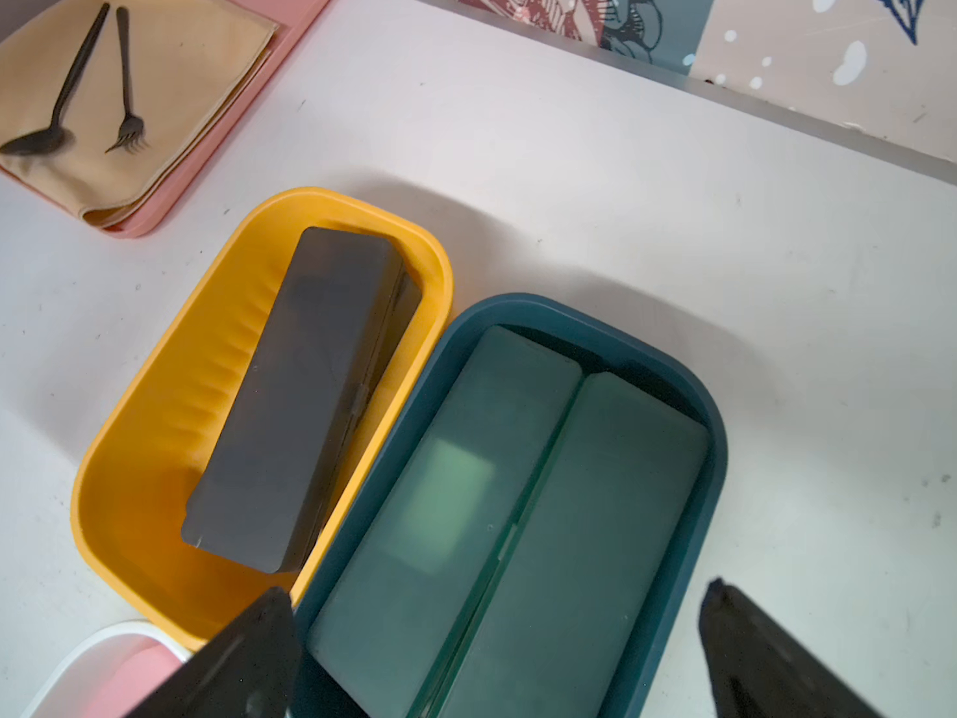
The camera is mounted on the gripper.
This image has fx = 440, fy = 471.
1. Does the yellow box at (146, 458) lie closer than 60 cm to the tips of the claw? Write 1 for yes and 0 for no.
1
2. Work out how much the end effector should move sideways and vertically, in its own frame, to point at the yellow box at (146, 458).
left: 23.4 cm / down: 9.6 cm
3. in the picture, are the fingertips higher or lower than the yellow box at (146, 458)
lower
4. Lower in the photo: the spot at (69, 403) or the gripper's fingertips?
the gripper's fingertips
